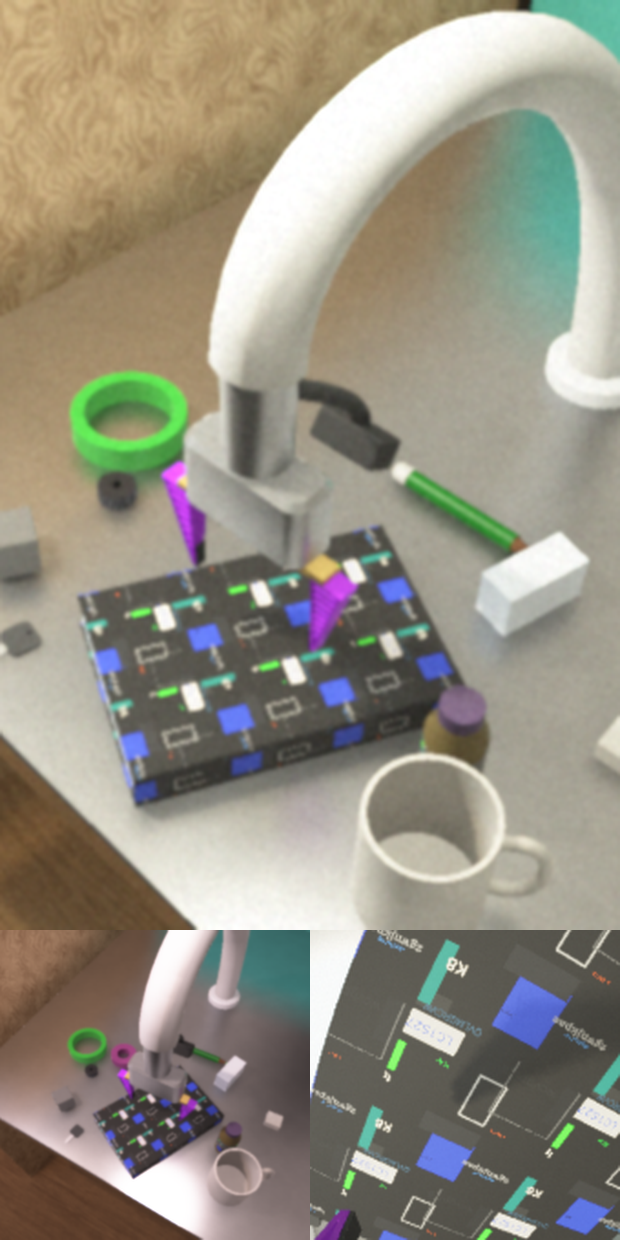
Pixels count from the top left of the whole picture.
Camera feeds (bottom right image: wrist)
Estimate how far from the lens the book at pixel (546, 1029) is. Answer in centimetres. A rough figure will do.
13 centimetres
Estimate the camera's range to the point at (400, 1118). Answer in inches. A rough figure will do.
6 inches
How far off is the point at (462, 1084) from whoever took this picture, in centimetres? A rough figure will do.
15 centimetres
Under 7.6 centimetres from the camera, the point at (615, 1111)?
no
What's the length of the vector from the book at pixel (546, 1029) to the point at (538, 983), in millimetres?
17 millimetres
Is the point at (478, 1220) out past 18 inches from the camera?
no
